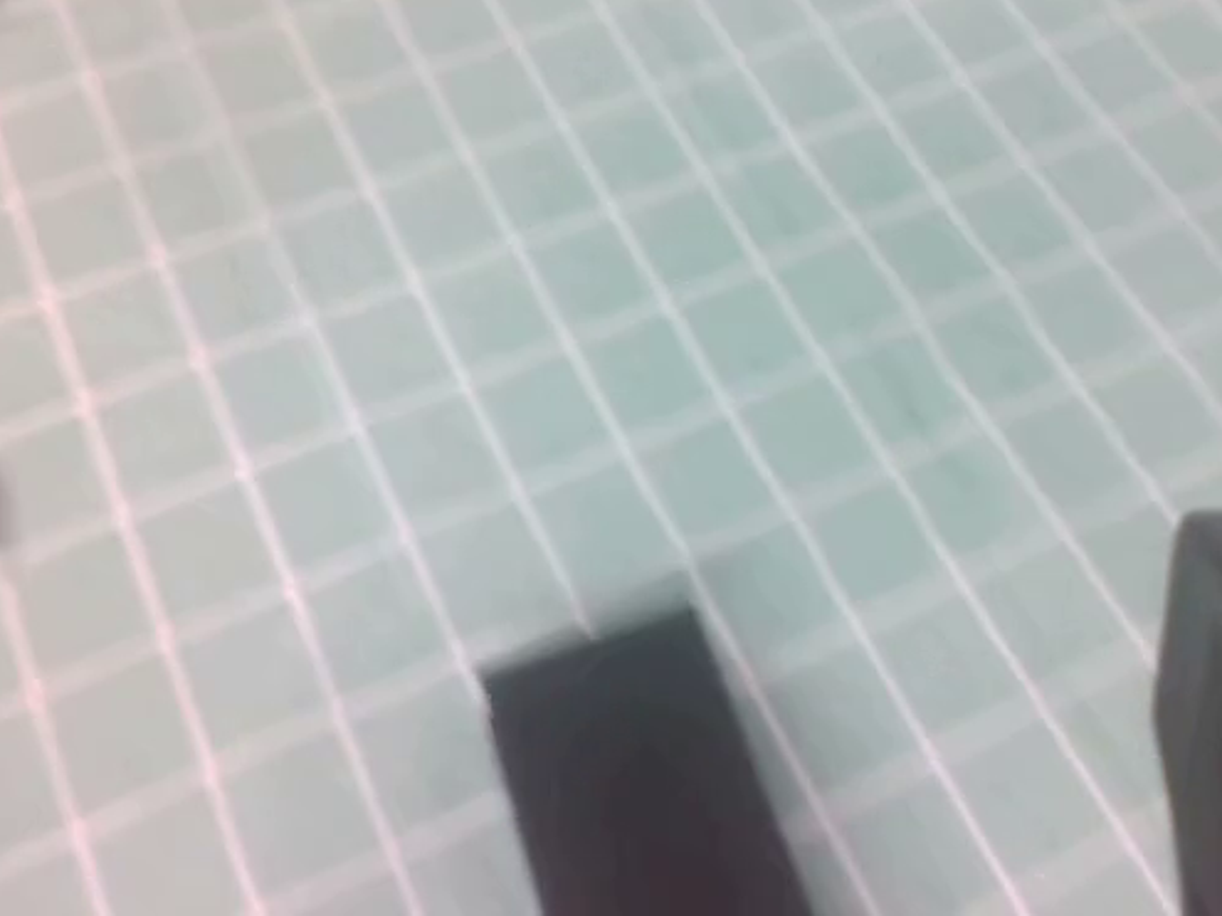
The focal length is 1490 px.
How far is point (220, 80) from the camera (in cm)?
61.7
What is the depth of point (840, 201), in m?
0.60
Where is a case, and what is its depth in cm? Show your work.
Position in the image: (640, 783)
Edges: (518, 835), (755, 756)
Size in the image = sqrt((755 - 518)^2 + (835 - 756)^2) = 250 px
True size ≈ 7.1 cm
Distance from the camera = focal length * true size / size in the image = 1490 * 7.1 / 250 = 42.3 cm
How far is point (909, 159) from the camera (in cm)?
60.9
